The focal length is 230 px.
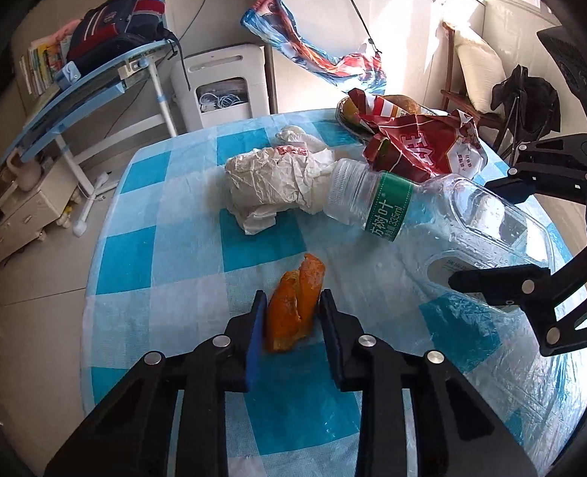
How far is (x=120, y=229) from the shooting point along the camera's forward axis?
6.42 inches

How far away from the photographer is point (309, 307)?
0.11 metres

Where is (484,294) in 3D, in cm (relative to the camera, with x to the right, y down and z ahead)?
(9.6, 2.8, 8.5)

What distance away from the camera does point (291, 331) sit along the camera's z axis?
4.15 inches

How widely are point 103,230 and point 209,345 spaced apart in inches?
7.00

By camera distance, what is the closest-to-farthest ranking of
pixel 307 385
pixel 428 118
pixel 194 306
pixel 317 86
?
pixel 307 385 → pixel 194 306 → pixel 428 118 → pixel 317 86

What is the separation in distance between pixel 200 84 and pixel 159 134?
455 millimetres

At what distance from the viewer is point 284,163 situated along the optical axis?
5.64 inches

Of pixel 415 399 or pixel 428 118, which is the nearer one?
pixel 415 399

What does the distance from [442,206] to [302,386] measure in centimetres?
11.6

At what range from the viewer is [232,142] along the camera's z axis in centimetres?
22.6

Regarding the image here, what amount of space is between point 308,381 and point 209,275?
87 mm

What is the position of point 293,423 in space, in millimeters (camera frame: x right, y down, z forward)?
(0, 92, 88)

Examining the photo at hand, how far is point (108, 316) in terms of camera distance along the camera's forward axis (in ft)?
0.39

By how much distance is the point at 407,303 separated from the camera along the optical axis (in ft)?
0.41

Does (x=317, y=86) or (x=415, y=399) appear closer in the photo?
(x=415, y=399)

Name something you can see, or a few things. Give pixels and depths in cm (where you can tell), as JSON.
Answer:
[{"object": "red snack bag", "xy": [416, 149], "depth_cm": 16.2}, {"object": "white appliance", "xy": [221, 93], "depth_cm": 74.2}, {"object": "crumpled white wrapper", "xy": [273, 183], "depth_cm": 13.6}, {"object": "blue desk", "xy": [86, 82]}, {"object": "orange peel", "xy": [294, 307], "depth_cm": 10.9}, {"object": "wooden chair", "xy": [450, 64]}]

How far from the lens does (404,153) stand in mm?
137
